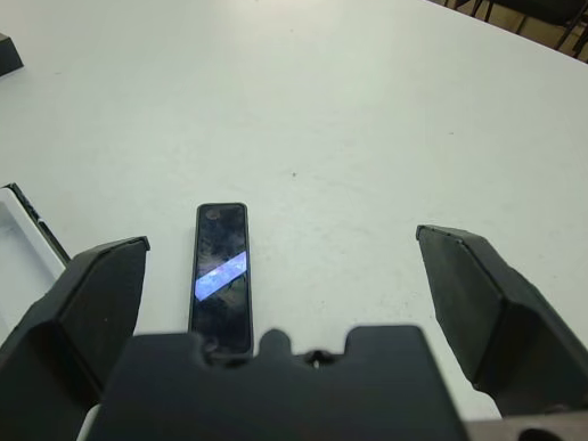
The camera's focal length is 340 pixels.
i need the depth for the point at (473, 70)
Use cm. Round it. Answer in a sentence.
The distance between the lens and the point at (473, 70) is 36 centimetres.
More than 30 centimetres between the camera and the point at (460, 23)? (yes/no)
yes
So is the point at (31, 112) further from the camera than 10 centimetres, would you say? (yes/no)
yes
